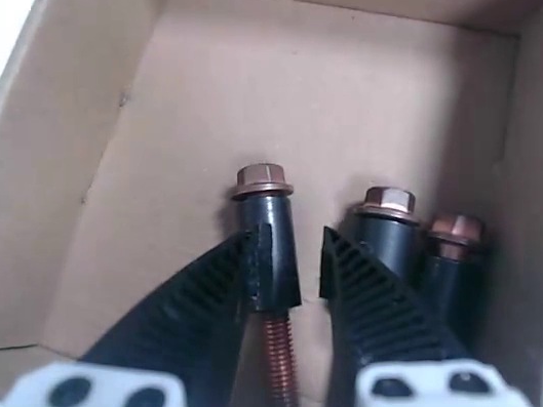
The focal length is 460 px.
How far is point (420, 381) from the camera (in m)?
0.077
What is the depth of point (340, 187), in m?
0.161
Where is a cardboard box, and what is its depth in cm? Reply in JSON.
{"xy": [427, 62], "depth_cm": 16.9}
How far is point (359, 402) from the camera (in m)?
0.074
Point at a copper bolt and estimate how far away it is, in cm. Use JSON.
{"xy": [459, 233], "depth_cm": 13.2}
